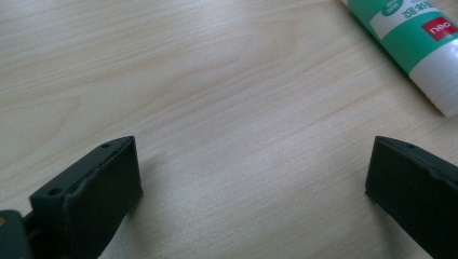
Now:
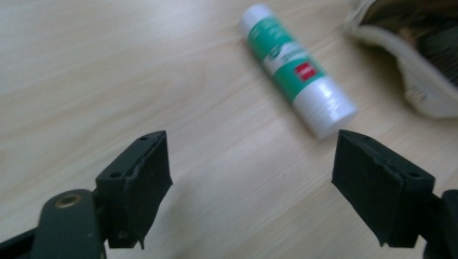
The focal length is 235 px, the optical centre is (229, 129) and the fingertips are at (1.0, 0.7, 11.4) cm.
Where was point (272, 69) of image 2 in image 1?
[385, 29]
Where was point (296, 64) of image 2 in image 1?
[428, 18]
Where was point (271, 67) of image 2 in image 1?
[384, 26]
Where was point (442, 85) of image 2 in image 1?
out of view
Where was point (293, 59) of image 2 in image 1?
[425, 11]
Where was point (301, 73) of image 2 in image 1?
[434, 31]
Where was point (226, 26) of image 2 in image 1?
out of view
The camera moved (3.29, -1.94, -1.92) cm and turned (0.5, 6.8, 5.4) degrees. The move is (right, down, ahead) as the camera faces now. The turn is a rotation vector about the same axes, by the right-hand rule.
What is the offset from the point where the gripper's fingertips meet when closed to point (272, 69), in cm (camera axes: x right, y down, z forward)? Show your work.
In image 1: (385, 29)
Lens distortion: small
With the camera's turn undone = (385, 29) rotated by (-0.5, -6.8, -5.4) degrees = (338, 26)
Shift in x = 338 - 272 = 66 px
Pixels from centre = 338 - 229 = 109 px
Depth = (focal length * move right - pixels from centre * move ahead) / shift = (235 * 3.29 - 109 * (-1.92)) / 66 = (773.15 - (-209.28)) / 66 = 982.43 / 66 = 14.9 cm
Right of the camera = (x - centre x) * depth / focal length = (272 - 229) * 14.9 / 235 = 2.7 cm
Down from the camera = (y - centre y) * depth / focal length = (69 - 129) * 14.9 / 235 = -3.8 cm
Offset = (right, down, depth) - fingertips = (2.7, -3.8, 14.9) - (1.0, 0.7, 11.4) = (1.7, -4.5, 3.5) cm
Between the fingers? no
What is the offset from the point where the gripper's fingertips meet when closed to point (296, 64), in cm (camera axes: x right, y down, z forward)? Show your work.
In image 1: (428, 18)
Lens distortion: small
With the camera's turn undone = (428, 18) rotated by (-0.5, -6.8, -5.4) degrees = (374, 14)
Shift in x = 374 - 296 = 78 px
Pixels from centre = 374 - 229 = 145 px
Depth = (focal length * move right - pixels from centre * move ahead) / shift = (235 * 3.29 - 145 * (-1.92)) / 78 = (773.15 - (-278.4)) / 78 = 1051.55 / 78 = 13.5 cm
Right of the camera = (x - centre x) * depth / focal length = (296 - 229) * 13.5 / 235 = 3.8 cm
Down from the camera = (y - centre y) * depth / focal length = (64 - 129) * 13.5 / 235 = -3.7 cm
Offset = (right, down, depth) - fingertips = (3.8, -3.7, 13.5) - (1.0, 0.7, 11.4) = (2.8, -4.4, 2.1) cm
Between the fingers? no
